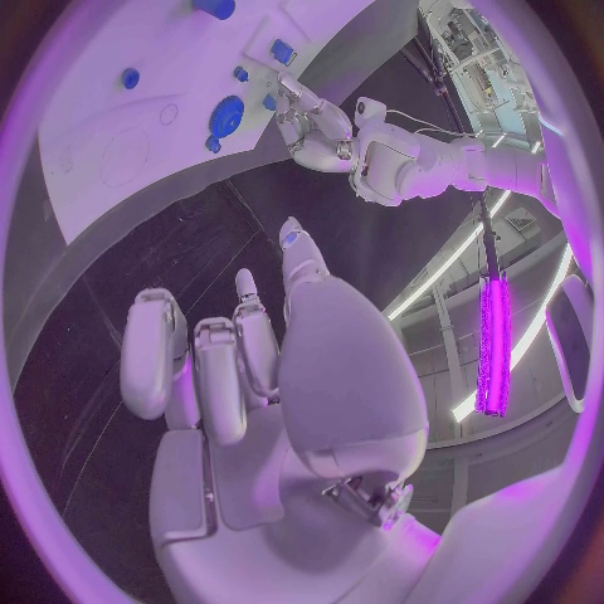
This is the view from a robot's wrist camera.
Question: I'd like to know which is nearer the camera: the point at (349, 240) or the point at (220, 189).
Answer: The point at (220, 189), it seems.

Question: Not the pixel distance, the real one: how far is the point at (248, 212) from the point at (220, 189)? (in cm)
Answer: Around 19.0 cm, point to point.

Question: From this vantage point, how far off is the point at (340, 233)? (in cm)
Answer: Around 106.1 cm.

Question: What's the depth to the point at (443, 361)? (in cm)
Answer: It's roughly 202.6 cm from the lens.

